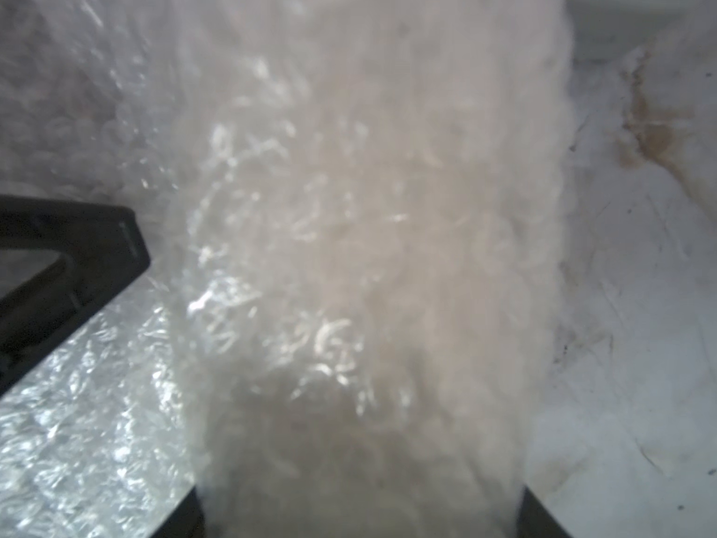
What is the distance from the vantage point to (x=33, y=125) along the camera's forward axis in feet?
0.310

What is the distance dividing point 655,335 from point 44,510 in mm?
235

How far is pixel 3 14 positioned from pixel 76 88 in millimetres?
26

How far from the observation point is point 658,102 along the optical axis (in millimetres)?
112

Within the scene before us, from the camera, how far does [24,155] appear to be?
9.5 cm

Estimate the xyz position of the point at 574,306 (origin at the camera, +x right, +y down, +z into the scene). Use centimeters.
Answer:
(8.2, 1.3, 12.0)

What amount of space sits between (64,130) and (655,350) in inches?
8.75

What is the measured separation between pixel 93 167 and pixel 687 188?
207 millimetres

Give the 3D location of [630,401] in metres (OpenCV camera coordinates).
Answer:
(0.110, 0.050, 0.128)

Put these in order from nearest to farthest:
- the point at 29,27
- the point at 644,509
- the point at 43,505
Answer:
the point at 29,27, the point at 43,505, the point at 644,509

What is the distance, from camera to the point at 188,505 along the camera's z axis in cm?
6.4

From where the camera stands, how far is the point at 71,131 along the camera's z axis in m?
0.095

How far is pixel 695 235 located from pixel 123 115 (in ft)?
0.677

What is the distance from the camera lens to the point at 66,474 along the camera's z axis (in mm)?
110

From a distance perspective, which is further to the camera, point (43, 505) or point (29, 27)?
point (43, 505)

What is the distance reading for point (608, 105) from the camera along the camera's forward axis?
0.363 feet

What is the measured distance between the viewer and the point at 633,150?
0.114 meters

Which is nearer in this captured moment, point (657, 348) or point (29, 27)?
point (29, 27)

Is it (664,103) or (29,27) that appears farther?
(664,103)

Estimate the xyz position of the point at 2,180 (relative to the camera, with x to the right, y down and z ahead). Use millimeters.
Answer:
(-108, -25, 95)

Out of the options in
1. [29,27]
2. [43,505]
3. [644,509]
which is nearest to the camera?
[29,27]

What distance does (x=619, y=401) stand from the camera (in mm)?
128

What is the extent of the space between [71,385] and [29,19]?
0.346 feet
